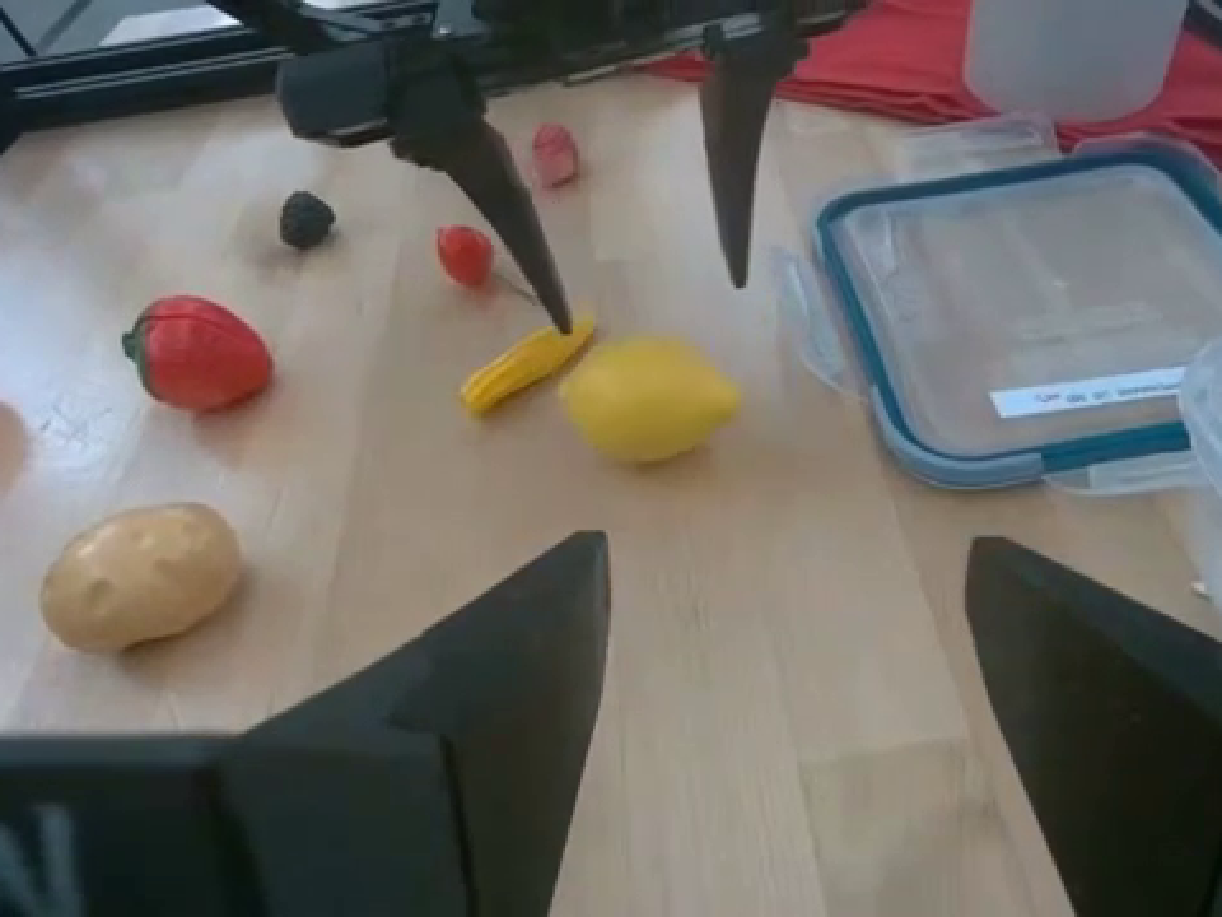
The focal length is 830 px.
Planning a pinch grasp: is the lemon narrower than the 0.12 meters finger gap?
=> yes
